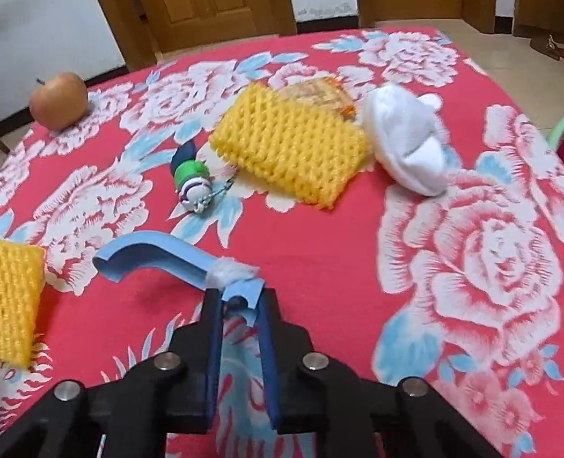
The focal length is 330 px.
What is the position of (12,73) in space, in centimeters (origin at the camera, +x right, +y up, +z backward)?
(-168.1, 99.2, -138.9)

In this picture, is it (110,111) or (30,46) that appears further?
(30,46)

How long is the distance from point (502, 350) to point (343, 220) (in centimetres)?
10.7

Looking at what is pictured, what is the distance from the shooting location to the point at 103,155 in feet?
0.828

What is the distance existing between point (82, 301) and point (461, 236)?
21.4cm

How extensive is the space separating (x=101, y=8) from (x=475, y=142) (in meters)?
1.884

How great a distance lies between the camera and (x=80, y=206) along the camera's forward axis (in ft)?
0.705

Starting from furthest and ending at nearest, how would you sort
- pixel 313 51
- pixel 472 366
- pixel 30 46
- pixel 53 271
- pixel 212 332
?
1. pixel 30 46
2. pixel 313 51
3. pixel 53 271
4. pixel 472 366
5. pixel 212 332

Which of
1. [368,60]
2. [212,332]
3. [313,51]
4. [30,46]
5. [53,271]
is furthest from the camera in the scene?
[30,46]

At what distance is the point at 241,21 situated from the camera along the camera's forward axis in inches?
65.74

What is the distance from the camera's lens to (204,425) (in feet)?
0.215

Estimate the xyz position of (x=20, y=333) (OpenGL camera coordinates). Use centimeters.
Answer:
(-14.5, -6.3, -13.6)

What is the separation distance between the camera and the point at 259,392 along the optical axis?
0.412 ft

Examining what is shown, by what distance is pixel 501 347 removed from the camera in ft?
0.389

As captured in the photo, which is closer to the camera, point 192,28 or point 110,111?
point 110,111

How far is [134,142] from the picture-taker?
0.255 meters

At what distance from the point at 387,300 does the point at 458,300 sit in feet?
0.116

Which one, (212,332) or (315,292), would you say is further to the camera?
(315,292)

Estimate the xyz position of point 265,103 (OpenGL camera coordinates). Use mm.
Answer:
(-9, 76, -190)

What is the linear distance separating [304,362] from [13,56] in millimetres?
2307

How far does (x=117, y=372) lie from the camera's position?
0.444ft

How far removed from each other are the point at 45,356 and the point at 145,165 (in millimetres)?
155

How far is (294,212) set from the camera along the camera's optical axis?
7.20 inches
